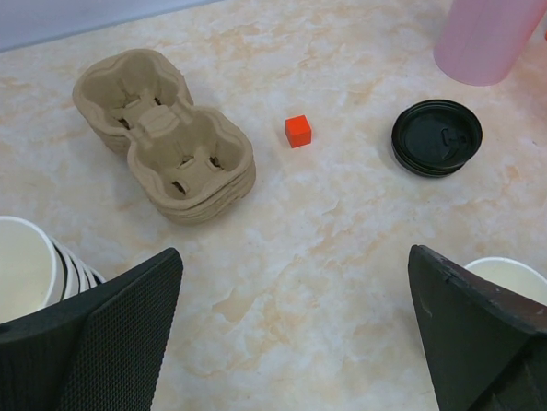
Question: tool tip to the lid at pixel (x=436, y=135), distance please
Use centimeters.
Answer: 36.4 centimetres.

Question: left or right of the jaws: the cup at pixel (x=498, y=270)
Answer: Right.

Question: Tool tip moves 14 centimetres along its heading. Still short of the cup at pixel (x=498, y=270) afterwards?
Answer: No.

